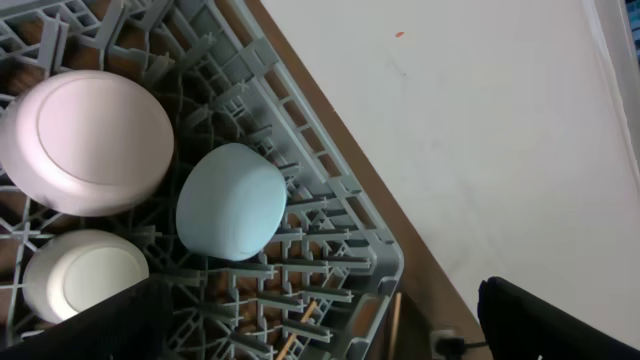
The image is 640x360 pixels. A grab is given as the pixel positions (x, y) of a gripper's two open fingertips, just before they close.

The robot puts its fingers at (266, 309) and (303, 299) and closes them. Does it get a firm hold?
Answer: Yes

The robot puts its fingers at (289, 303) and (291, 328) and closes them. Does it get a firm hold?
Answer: No

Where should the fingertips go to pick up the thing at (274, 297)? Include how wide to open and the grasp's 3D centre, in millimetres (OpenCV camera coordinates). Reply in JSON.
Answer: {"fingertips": [[290, 290], [290, 316]], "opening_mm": 28, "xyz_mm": [-36, 139, 368]}

